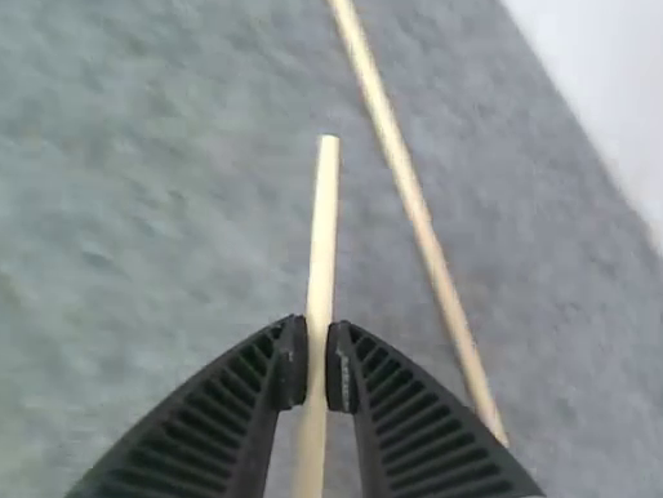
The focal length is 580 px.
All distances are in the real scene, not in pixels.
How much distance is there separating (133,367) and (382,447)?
0.11 m

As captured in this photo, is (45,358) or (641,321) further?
(641,321)

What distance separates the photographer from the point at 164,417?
9.1cm

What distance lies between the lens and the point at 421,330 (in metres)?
0.21

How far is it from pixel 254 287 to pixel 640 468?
19.0 centimetres

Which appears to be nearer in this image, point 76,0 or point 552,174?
point 76,0

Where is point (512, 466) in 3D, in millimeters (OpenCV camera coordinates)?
(26, 31, 82)

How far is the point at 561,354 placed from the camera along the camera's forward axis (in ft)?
0.79

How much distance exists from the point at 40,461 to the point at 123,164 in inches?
3.36

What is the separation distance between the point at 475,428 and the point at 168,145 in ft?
0.44

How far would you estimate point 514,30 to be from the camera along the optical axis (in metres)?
0.25

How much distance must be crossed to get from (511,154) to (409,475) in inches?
7.37

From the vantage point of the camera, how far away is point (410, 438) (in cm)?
8.8

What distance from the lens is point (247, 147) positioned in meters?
0.20

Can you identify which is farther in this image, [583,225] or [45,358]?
[583,225]

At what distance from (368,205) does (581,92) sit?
0.12 m

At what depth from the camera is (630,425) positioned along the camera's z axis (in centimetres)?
25.1

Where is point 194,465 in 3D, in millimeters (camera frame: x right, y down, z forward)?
(-20, 31, 85)

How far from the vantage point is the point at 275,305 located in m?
0.19

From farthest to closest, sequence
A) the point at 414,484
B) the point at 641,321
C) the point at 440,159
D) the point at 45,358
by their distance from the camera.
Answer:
1. the point at 641,321
2. the point at 440,159
3. the point at 45,358
4. the point at 414,484

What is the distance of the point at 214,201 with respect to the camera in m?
0.19

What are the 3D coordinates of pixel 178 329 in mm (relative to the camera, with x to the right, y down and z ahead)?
(-46, 24, 180)

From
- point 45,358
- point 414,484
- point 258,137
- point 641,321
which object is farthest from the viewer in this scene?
point 641,321
